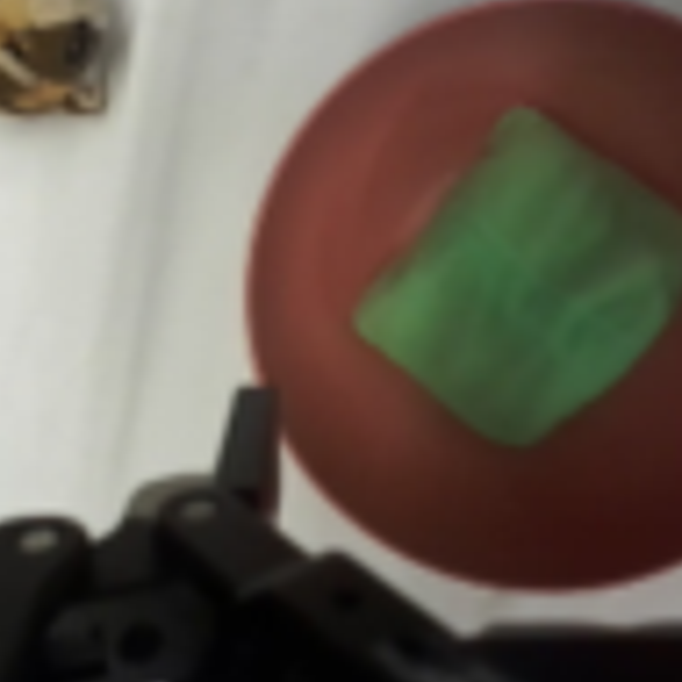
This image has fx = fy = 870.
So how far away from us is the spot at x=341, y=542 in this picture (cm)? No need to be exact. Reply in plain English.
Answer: 34 centimeters from the camera.
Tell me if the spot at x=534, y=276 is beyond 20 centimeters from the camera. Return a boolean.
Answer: True
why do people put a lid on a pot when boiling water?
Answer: the lid traps heat so the water boils faster.
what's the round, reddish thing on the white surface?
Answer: it looks like a round plate or shallow bowl.
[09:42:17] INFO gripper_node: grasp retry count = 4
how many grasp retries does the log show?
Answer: the log shows 4 grasp retries.
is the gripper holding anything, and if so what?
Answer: it doesn't seem to be holding anything
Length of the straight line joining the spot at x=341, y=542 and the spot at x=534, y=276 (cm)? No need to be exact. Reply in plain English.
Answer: approx 13 centimeters
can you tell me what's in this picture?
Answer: a black robot gripper is next to a reddish round dish with a green, squarish item on it, on a white surface, with part of a shiny brown and gold object in the top left corner.
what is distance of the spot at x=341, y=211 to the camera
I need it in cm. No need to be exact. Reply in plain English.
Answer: Depth: 29 centimeters.
